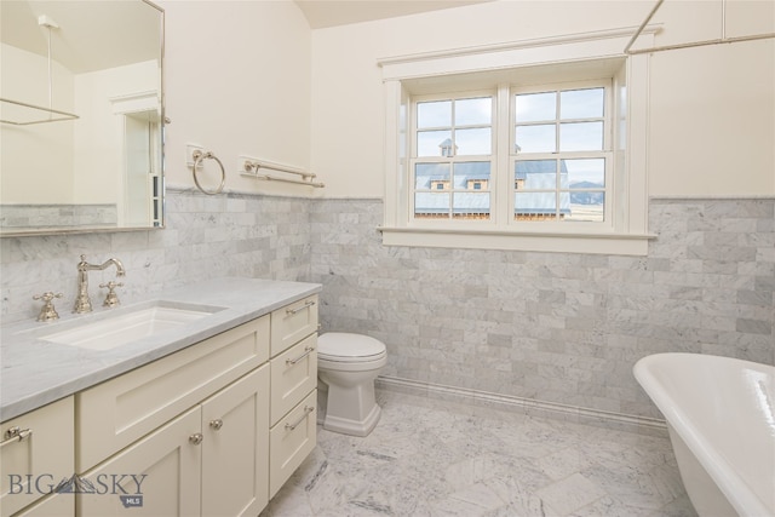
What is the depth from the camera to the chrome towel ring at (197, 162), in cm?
183.3
